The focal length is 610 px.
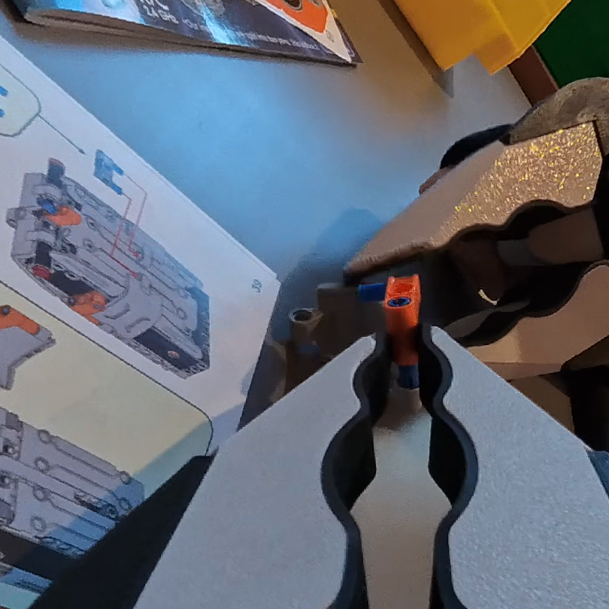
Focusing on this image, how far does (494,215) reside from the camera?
0.181 m

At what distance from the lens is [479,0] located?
391 mm

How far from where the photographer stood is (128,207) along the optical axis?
16.0cm

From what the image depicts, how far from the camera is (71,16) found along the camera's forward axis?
17.6cm

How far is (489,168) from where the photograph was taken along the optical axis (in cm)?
18.2

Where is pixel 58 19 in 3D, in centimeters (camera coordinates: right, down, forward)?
(-5.6, -6.7, 17.5)

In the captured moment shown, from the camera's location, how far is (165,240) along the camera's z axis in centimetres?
16.4

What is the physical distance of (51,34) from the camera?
0.173m

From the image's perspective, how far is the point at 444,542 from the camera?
7.4 centimetres

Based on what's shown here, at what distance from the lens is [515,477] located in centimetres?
8.3
